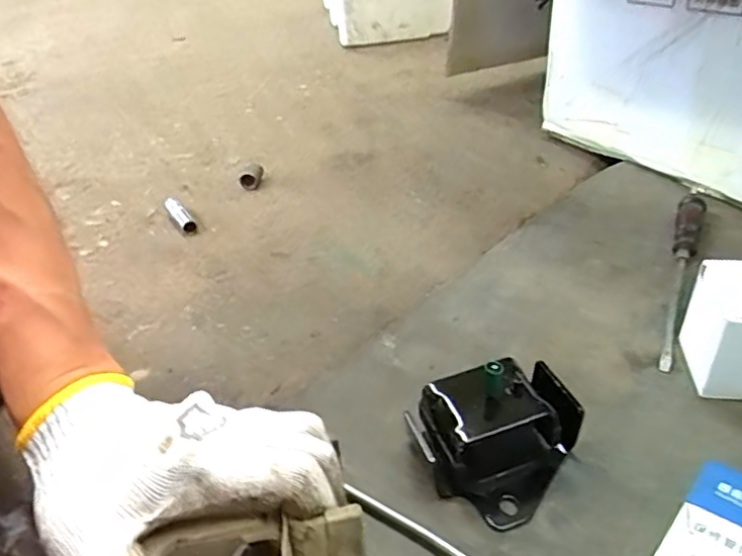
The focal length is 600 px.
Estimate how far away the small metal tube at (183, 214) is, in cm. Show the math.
Edges: (165, 199), (194, 234)
Physical size across the view ~ 5.9 cm
Apparent size = sqrt((194 - 165)**2 + (234 - 199)**2) = 45 px
Distance from the camera = focal length * physical size / apparent size = 600 * 5.9 / 45 = 78.7 cm
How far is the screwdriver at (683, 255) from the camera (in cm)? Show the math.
Edges: (695, 193), (659, 370)
Physical size across the view ~ 16.5 cm
Apparent size = sqrt((695 - 659)**2 + (370 - 193)**2) = 181 px
Distance from the camera = focal length * physical size / apparent size = 600 * 16.5 / 181 = 54.7 cm
